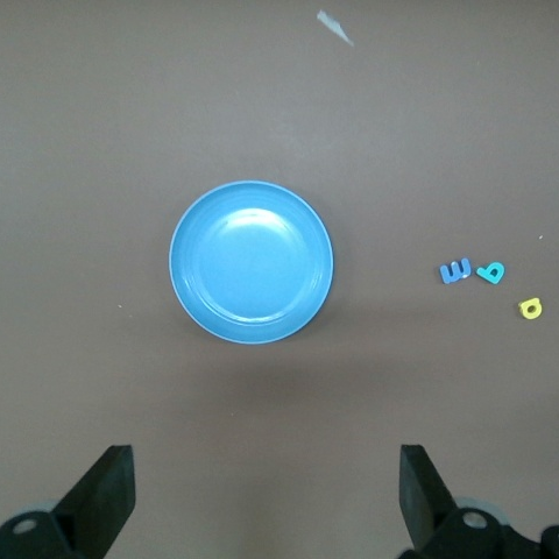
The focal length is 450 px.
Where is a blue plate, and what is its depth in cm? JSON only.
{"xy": [250, 250], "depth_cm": 55.7}
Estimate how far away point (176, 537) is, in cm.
62.4
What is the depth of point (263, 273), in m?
0.560
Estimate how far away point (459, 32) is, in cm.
52.7
